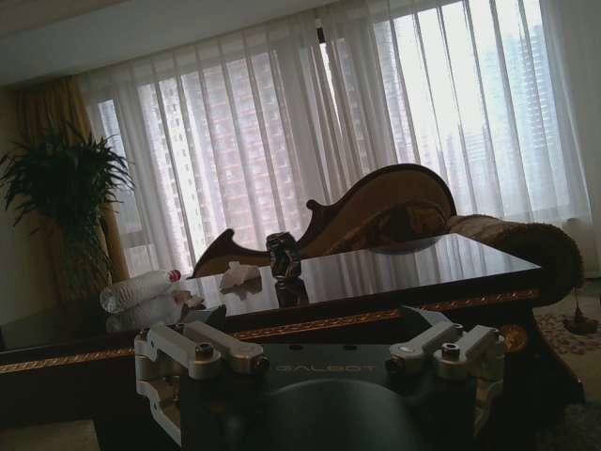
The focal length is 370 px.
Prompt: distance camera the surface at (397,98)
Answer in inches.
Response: Somewhere near 105.5 inches.

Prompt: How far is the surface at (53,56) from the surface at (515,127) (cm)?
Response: Estimated: 319.5 centimetres.

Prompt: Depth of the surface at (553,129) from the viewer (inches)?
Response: The surface at (553,129) sits about 100.4 inches away.

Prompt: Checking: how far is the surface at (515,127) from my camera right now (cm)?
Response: 256.5 centimetres or so.

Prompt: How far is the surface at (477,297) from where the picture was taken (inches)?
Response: Roughly 20.0 inches.

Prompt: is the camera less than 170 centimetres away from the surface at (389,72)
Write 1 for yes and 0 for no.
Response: 0

